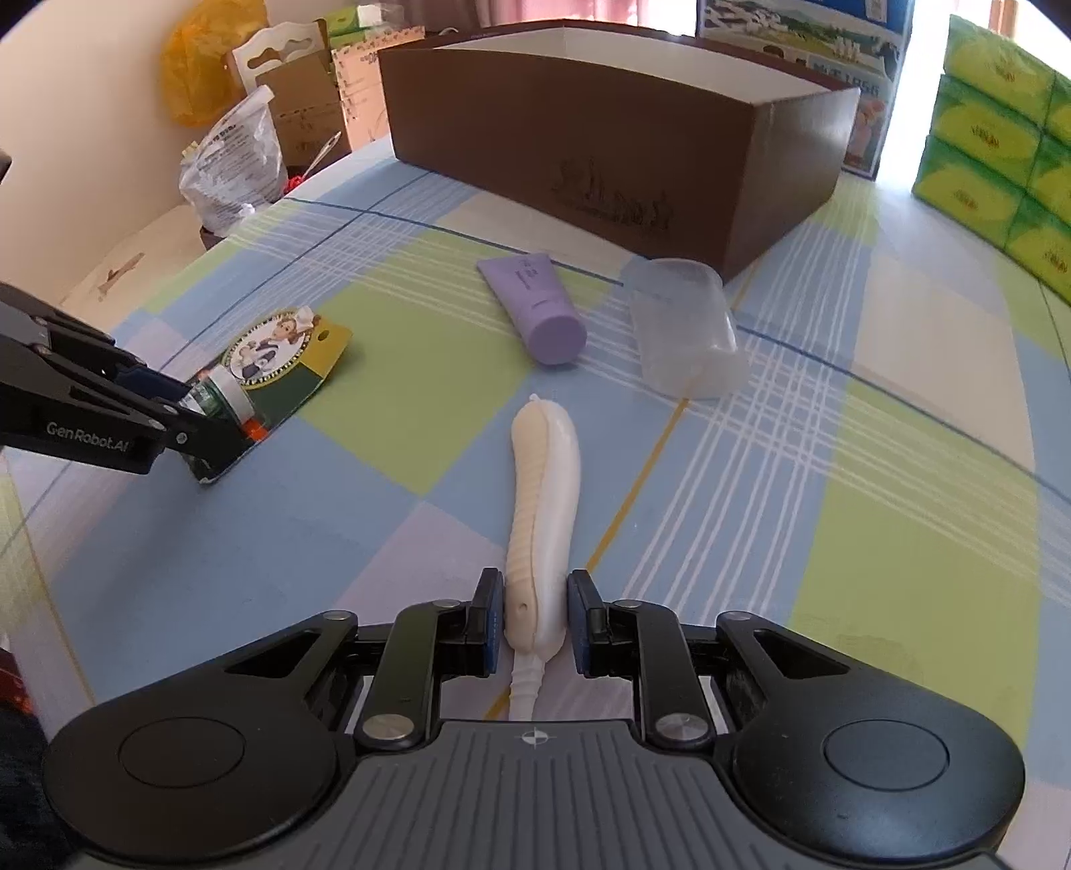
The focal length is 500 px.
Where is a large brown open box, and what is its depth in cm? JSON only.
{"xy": [603, 154], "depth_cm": 25.2}
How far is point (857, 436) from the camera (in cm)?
20.7
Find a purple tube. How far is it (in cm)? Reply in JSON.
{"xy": [536, 308], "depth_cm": 22.5}
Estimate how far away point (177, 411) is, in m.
0.167
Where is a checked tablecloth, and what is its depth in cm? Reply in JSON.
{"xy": [871, 469], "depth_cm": 19.5}
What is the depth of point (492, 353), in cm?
24.5
